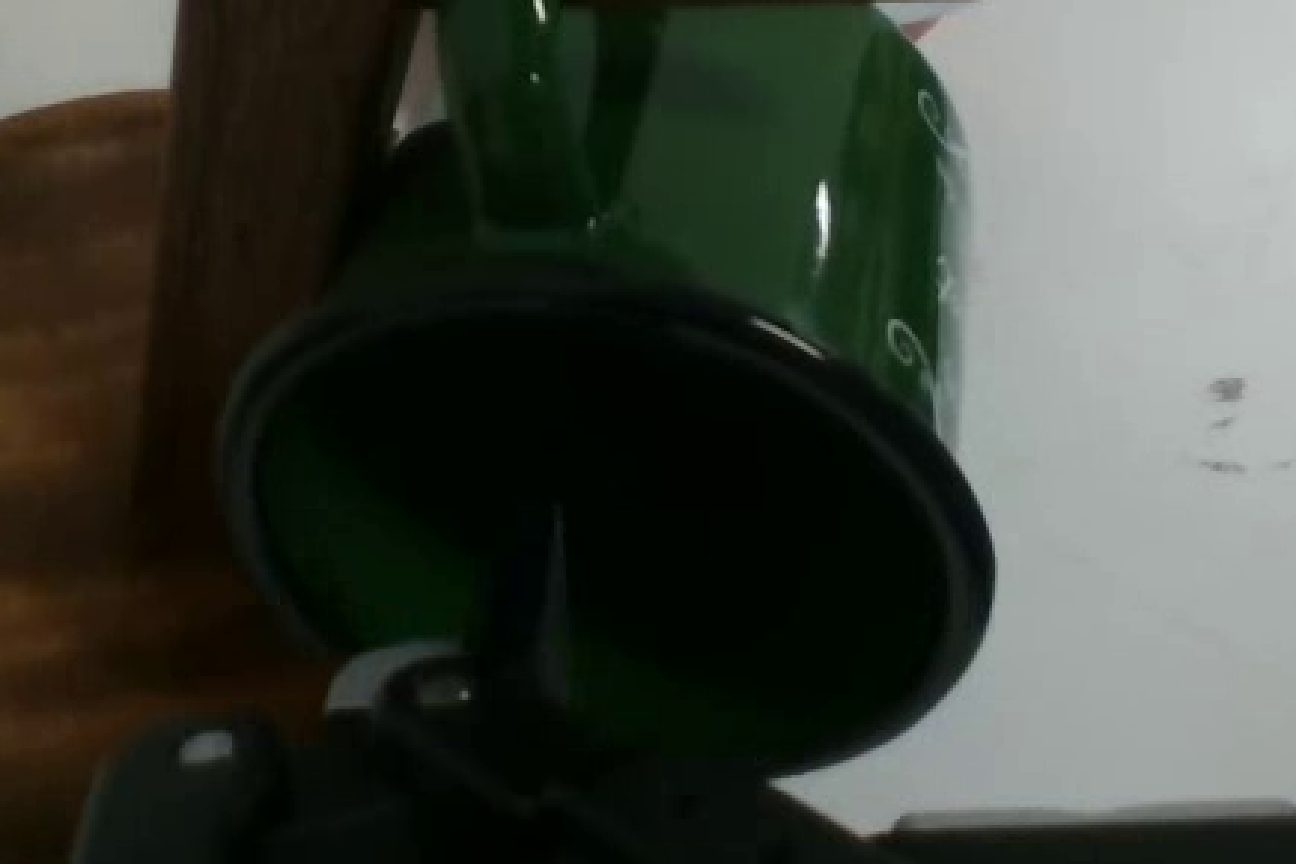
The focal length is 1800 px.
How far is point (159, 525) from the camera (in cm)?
27.5
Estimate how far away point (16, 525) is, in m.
0.274
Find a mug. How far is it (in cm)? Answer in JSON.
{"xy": [645, 302], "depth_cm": 18.0}
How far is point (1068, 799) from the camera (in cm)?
32.4
